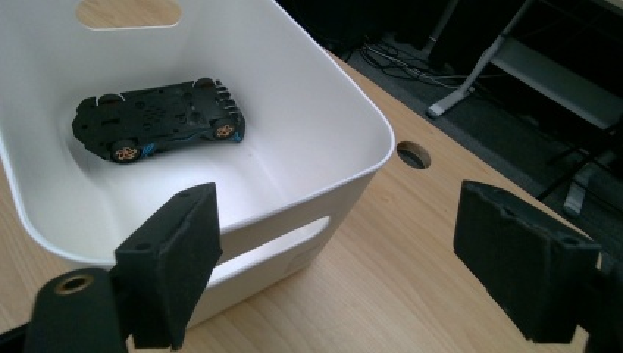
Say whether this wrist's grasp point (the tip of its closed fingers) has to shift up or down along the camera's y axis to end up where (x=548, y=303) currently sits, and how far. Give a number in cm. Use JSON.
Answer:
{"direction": "down", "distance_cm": 1.8}

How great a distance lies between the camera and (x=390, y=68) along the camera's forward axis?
184.0 cm

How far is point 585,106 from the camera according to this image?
1505 mm

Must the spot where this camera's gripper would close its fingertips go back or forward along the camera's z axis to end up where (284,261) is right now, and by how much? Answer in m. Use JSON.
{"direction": "forward", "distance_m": 0.103}

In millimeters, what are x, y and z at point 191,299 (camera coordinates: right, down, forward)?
(-27, 28, 73)

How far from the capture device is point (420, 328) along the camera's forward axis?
275 millimetres

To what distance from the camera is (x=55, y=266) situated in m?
0.234

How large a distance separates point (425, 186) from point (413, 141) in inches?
2.92

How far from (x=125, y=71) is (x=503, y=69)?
1.846 meters

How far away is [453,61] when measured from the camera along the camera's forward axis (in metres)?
1.957

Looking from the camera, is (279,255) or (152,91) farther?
(152,91)

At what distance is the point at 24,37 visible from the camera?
239 mm

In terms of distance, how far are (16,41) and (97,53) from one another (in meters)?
0.055

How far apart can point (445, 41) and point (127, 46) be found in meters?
2.000

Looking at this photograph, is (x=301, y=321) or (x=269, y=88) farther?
(x=269, y=88)

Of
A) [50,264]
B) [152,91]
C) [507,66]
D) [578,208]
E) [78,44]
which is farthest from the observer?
[507,66]

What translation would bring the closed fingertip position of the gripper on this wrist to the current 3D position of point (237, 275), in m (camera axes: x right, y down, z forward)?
(-0.051, 0.050, 0.070)

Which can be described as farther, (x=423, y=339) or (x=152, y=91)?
(x=152, y=91)

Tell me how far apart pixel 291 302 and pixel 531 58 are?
184.8 centimetres

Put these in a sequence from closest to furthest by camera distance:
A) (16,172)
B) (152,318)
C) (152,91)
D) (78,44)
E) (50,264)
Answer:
1. (152,318)
2. (16,172)
3. (50,264)
4. (78,44)
5. (152,91)

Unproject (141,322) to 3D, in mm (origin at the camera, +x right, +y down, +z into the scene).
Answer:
(-34, 29, 64)

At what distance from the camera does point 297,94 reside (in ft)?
0.868

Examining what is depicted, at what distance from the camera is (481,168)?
0.436 metres

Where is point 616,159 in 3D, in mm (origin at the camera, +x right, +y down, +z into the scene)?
(1518, -83, 1578)

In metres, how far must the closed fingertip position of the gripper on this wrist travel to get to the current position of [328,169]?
0.147

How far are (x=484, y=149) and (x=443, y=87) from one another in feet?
1.586

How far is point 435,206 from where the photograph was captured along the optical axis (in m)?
0.369
